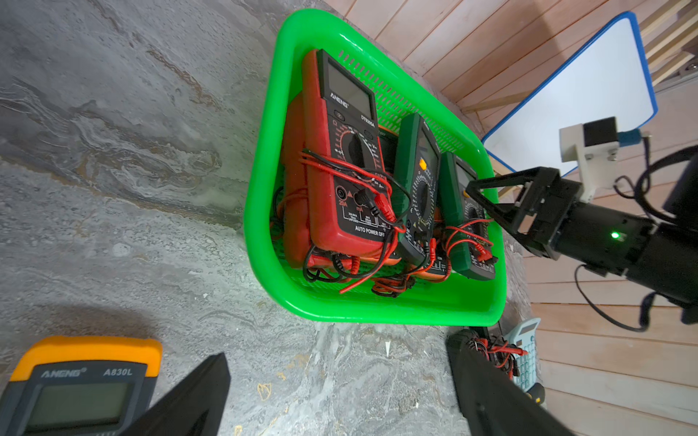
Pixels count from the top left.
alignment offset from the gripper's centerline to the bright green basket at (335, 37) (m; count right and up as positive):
[-0.01, 0.13]
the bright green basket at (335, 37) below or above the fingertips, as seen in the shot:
above
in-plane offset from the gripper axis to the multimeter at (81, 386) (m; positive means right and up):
[-0.16, -0.06]
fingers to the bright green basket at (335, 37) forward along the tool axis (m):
0.23
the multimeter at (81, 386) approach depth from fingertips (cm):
3
